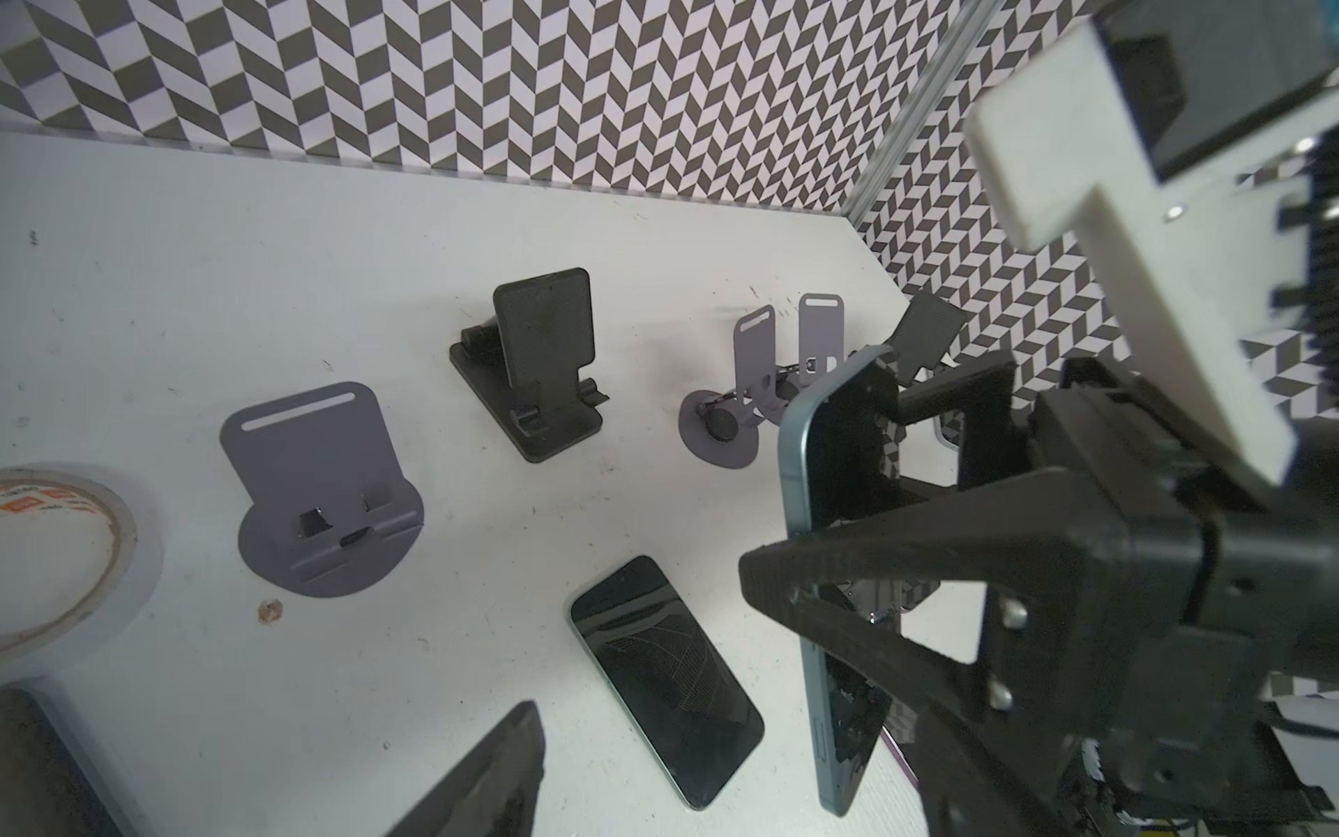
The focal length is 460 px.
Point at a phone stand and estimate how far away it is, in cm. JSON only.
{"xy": [518, 358], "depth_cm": 31.5}
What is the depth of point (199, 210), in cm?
35.6
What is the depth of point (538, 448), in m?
0.362
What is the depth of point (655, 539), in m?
0.370
